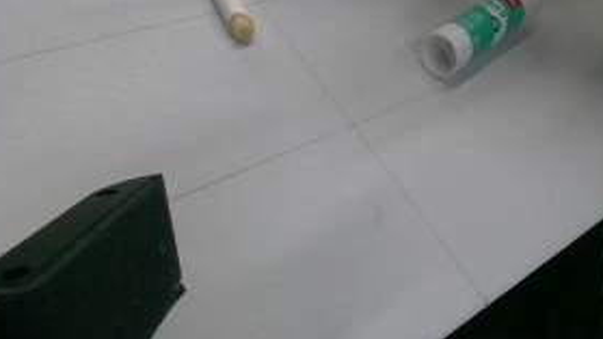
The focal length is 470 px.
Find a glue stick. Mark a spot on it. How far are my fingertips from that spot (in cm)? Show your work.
Where the fingertips would meet: pixel (381, 219), depth ≈ 10.8 cm
Glue stick: pixel (472, 33), depth ≈ 25.1 cm
Forward = object depth - fingertip depth = 25.1 - 10.8 = 14.3 cm
Right of the fingertips ≈ 5.5 cm
Down from the fingertips ≈ -10.6 cm
Distance = sqrt(forward^2 + right^2 + down^2) = sqrt(14.3^2 + 5.5^2 + (-10.6)^2) = 18.6 cm
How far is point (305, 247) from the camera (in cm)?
19.8
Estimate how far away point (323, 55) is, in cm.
24.9
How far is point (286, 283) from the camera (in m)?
0.188
